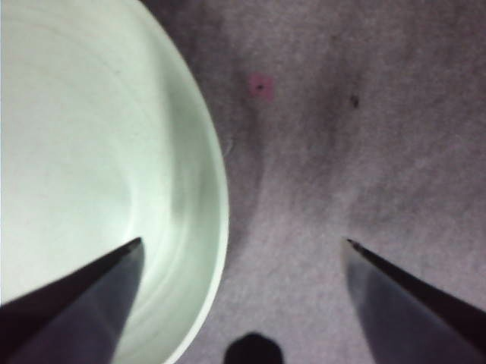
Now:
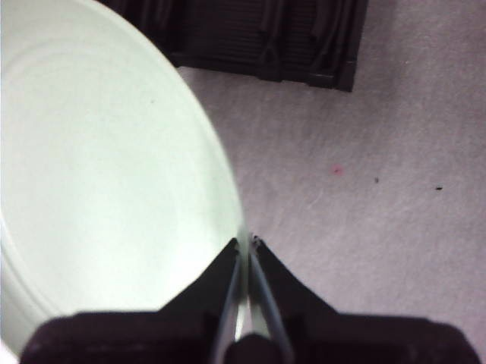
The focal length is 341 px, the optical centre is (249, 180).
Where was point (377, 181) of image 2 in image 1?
[353, 108]
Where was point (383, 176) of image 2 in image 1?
[368, 93]
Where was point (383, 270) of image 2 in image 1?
hidden
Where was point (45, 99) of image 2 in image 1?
out of view
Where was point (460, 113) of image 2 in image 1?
out of view
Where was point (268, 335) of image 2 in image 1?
on the gripper
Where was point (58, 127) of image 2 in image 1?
out of view
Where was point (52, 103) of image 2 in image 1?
out of view
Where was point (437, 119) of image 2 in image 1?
out of view
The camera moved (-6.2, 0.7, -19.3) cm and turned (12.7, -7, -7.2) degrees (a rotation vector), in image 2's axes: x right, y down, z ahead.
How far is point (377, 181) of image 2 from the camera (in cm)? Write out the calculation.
Same point in image 1: (353, 108)
Lens distortion: small
With the camera's turn undone = (353, 108) rotated by (-12.7, 7, 7.2) degrees = (402, 200)
Disparity in x = 402 − 377 = 25 px
Pixels from centre = 402 − 249 = 153 px
Depth = (focal length × move right − pixels from centre × move ahead) / disparity = (341 × (-6.2) − 153 × (-19.3)) / 25 = (-2114.2 − (-2952.9)) / 25 = 838.7 / 25 = 33.5 cm
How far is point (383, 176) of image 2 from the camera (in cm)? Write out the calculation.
Same point in image 1: (368, 93)
Lens distortion: small
With the camera's turn undone = (368, 93) rotated by (-12.7, 7, 7.2) degrees = (419, 186)
Disparity in x = 419 − 383 = 36 px
Pixels from centre = 419 − 249 = 170 px
Depth = (focal length × move right − pixels from centre × move ahead) / disparity = (341 × (-6.2) − 170 × (-19.3)) / 36 = (-2114.2 − (-3281)) / 36 = 1166.8 / 36 = 32.4 cm
